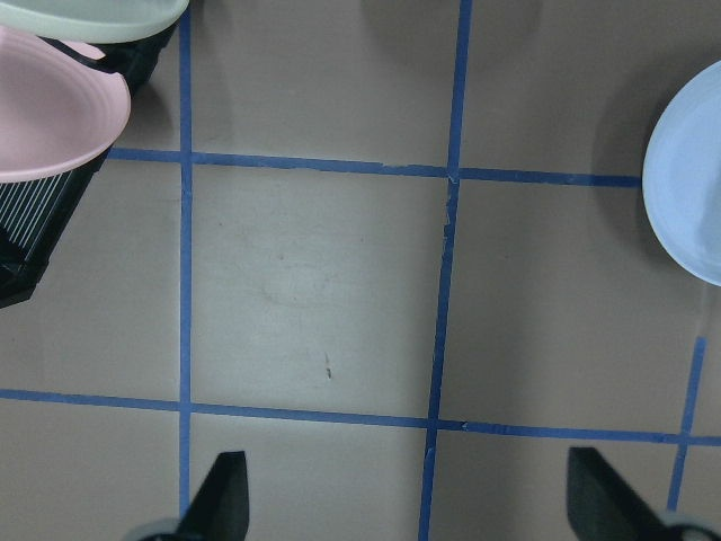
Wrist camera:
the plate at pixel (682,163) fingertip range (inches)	16.8
